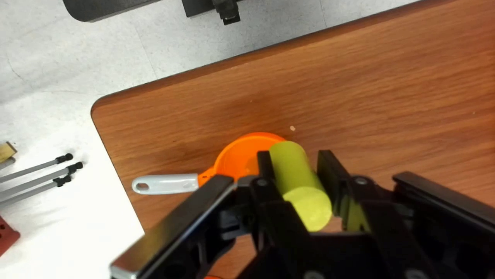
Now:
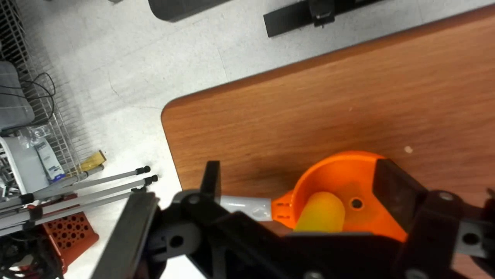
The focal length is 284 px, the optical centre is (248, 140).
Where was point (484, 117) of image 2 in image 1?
[337, 103]
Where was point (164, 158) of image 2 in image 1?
[88, 144]
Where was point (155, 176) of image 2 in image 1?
[80, 163]
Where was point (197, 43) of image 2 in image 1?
[112, 21]
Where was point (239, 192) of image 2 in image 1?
[170, 172]
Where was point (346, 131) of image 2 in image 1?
[249, 118]
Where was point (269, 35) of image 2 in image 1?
[187, 15]
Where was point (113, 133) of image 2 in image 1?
[22, 121]
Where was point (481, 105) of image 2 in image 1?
[334, 95]
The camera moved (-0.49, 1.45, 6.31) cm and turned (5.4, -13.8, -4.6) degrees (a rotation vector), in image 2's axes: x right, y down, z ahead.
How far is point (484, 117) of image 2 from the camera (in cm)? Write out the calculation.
Match in image 1: (337, 103)
Lens distortion: small
Corrected for the turn = (337, 103) rotated by (-5.4, 13.8, 4.6) degrees = (421, 138)
Shift in x = 421 - 484 = -63 px
Pixels from centre = 421 - 248 = 173 px
Depth = (focal length * move right - pixels from centre * move ahead) / shift = (284 * (-0.49) - 173 * 6.31) / (-63) = (-139.16 - 1091.63) / (-63) = -1230.79 / (-63) = 19.5 cm
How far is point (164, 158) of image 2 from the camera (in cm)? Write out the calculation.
Match in image 1: (88, 144)
Lens distortion: small
Corrected for the turn = (88, 144) rotated by (-5.4, 13.8, 4.6) degrees = (167, 160)
Shift in x = 167 - 164 = 3 px, too small to triangulate
Estimated depth ≈ 120.4 cm
